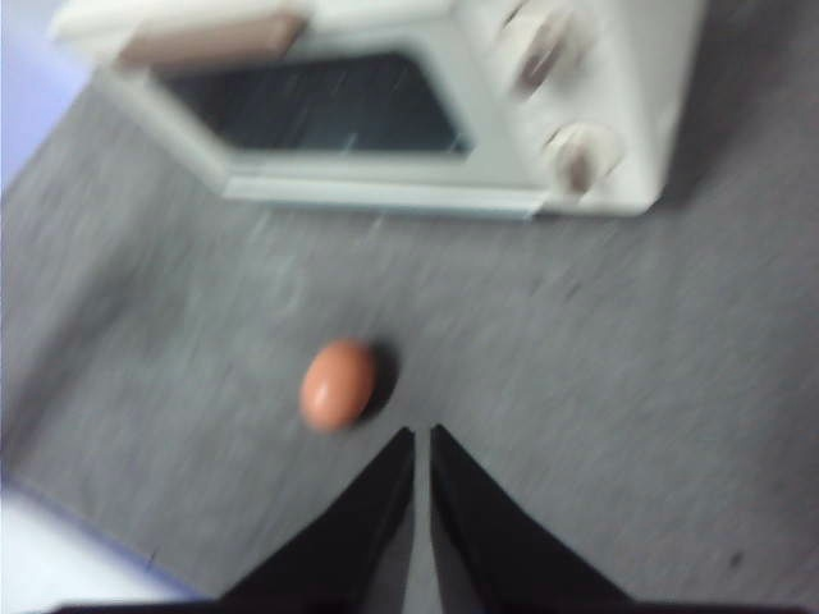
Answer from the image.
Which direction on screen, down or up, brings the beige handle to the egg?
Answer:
down
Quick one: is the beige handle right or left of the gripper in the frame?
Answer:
left
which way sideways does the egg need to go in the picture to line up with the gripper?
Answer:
right
